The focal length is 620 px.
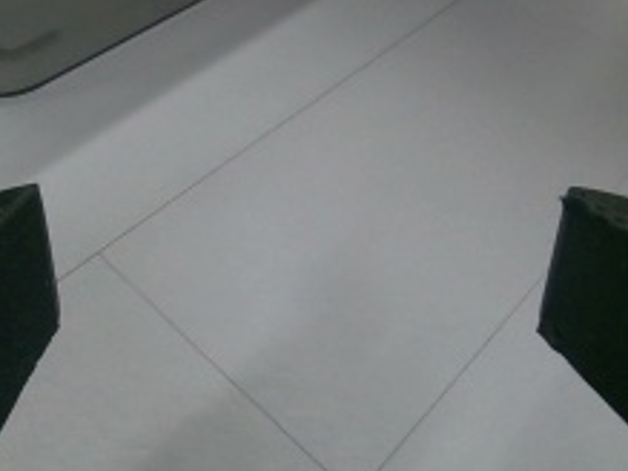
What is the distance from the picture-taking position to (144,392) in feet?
0.480

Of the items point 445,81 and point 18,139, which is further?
point 445,81

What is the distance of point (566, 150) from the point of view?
0.721 feet

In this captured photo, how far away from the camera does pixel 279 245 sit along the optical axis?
178mm

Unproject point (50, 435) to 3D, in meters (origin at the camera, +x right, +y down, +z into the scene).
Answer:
(-0.061, 0.046, 0.136)

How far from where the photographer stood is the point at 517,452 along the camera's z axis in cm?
15.2

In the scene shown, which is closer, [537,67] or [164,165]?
[164,165]

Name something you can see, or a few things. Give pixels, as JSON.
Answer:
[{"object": "clear bin", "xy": [10, 18]}]

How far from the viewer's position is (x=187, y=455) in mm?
139

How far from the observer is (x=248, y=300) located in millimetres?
166

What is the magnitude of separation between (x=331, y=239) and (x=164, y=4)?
4.63 inches

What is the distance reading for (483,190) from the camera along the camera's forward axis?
203mm

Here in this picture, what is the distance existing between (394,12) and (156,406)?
18.1 cm

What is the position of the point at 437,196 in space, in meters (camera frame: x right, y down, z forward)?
(0.038, -0.012, 0.199)

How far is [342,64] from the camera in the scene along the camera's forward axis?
0.756 ft

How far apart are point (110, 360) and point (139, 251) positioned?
3.4 cm

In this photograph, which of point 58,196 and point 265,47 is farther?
point 265,47

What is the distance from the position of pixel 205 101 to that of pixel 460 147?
0.283ft
